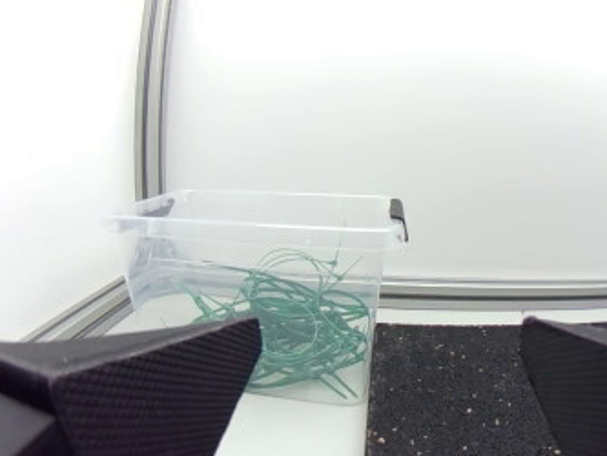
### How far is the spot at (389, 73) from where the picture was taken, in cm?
around 56.4 centimetres

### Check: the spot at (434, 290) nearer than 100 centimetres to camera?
yes

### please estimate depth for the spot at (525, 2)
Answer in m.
around 0.492 metres

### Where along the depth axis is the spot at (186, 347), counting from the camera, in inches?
around 2.7 inches

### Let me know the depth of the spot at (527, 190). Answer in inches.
around 22.0 inches

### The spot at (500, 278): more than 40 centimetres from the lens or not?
yes

